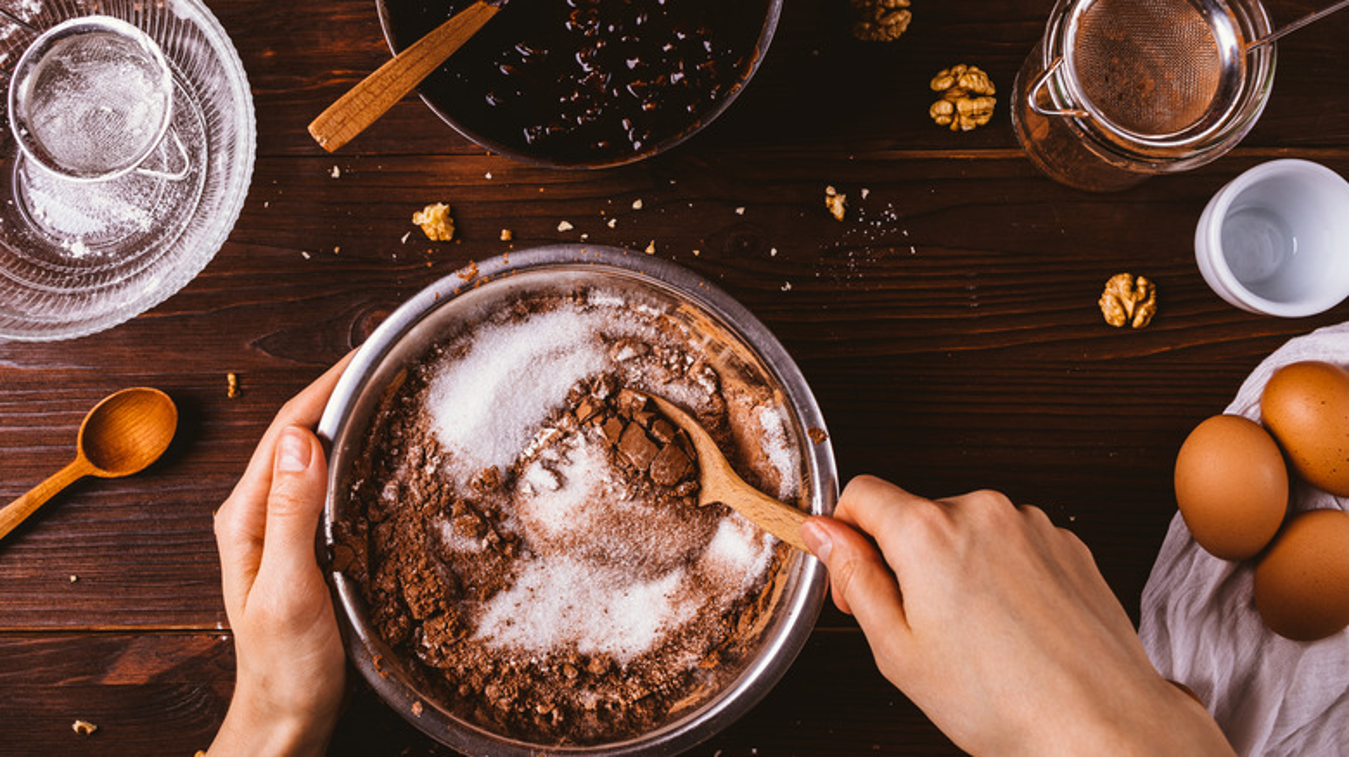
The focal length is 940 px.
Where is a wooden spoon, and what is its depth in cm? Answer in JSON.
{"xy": [732, 483], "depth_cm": 35.9}
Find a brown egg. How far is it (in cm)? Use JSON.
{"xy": [1232, 486], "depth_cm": 36.9}
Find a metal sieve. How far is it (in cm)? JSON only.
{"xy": [92, 99], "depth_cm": 39.8}
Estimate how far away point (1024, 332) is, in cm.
41.8
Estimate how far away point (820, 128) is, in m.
0.414
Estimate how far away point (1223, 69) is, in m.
0.393
